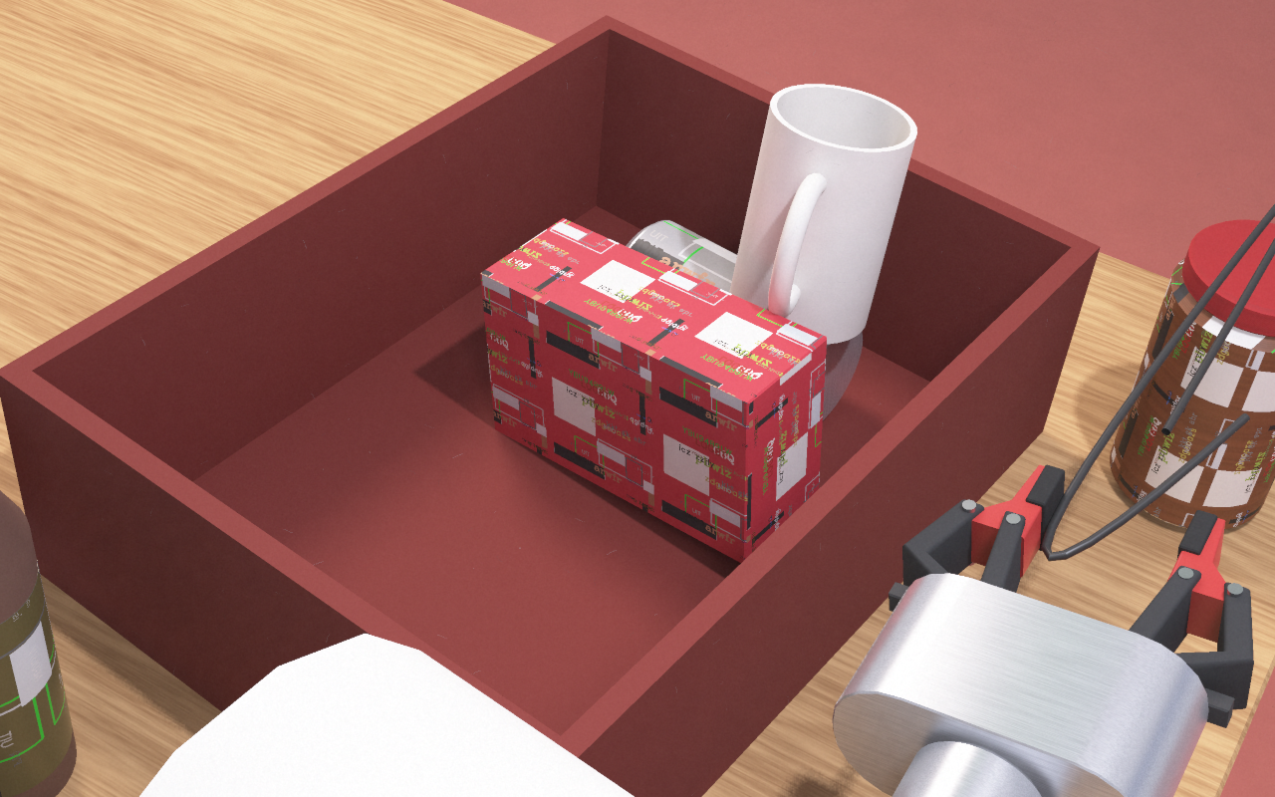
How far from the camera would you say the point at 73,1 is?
46.32 inches

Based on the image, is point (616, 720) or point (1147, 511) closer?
point (616, 720)

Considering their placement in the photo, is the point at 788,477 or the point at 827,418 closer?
the point at 788,477

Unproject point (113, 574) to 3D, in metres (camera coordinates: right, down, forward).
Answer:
(-0.221, 0.074, 0.762)

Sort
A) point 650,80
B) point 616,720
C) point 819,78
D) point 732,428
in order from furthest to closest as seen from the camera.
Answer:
point 819,78 → point 650,80 → point 732,428 → point 616,720

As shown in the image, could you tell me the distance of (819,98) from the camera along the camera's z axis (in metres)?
0.848

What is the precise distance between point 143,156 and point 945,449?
52.1 centimetres

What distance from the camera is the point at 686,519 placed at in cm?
83.4

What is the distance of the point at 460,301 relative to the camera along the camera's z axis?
0.974 m

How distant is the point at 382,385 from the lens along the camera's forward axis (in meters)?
0.919

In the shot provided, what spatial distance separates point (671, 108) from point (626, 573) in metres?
0.274

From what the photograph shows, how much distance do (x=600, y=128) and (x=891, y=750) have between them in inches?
21.77

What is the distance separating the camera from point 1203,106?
7.860 feet

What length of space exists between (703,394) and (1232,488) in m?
0.274

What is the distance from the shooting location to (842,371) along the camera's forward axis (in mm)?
908

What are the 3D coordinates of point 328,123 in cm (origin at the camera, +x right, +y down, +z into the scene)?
(-18.8, -16.7, 109.6)

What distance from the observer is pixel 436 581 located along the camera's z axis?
0.824 m
